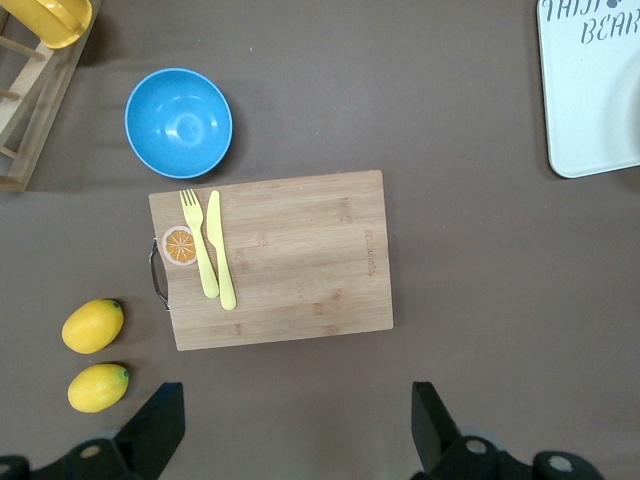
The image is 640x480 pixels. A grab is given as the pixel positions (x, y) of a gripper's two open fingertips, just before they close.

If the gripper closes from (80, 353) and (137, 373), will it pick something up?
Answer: No

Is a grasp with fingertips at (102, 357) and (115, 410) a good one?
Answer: Yes

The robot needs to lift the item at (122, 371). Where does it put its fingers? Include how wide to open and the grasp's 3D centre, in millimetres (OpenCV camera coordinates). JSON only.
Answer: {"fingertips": [[78, 365], [123, 404]], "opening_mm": 88, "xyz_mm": [-329, 208, 570]}

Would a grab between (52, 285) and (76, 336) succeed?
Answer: No

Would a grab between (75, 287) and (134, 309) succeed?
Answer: No

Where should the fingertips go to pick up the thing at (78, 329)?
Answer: [[78, 300], [116, 346]]

